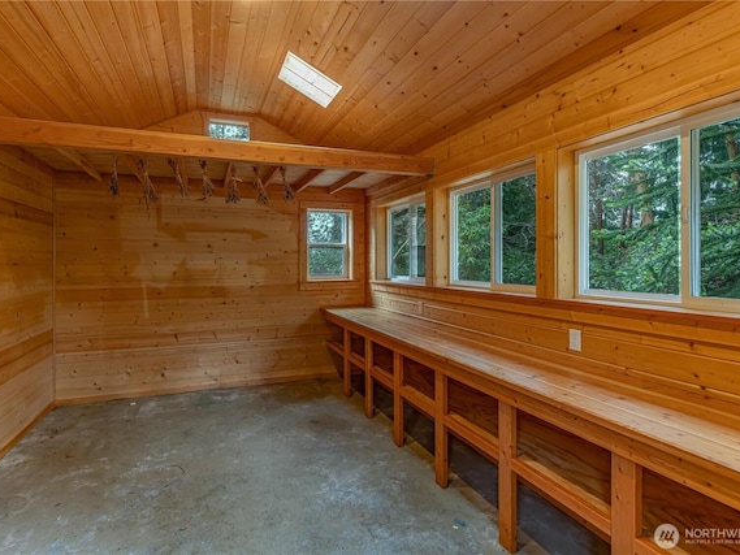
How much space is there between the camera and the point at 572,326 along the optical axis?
233 cm

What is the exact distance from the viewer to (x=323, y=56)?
10.0 ft

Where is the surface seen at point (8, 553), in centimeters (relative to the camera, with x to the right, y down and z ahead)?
(-183, 139, 199)

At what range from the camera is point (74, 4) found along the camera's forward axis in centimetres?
224

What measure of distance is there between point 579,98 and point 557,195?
535 mm

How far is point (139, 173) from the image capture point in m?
3.55

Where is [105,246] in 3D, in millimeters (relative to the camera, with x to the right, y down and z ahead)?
(-2877, -341, 4321)

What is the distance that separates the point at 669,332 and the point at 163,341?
4632 mm

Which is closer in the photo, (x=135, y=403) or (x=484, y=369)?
(x=484, y=369)

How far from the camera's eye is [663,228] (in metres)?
2.03

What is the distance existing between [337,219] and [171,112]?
226 cm

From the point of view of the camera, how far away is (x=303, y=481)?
8.80ft

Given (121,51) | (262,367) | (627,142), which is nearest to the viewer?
(627,142)

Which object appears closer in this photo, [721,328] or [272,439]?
[721,328]

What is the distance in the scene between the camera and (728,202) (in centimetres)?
178

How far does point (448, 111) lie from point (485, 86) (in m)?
0.45

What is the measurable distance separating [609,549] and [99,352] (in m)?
4.74

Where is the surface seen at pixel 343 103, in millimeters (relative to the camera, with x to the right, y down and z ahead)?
(-234, -1543, 3580)

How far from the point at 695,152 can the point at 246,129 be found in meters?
4.15

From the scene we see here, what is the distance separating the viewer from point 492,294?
118 inches

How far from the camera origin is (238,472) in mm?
2801

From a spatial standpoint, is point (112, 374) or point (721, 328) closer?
point (721, 328)

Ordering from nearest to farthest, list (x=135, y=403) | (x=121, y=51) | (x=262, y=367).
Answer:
(x=121, y=51), (x=135, y=403), (x=262, y=367)
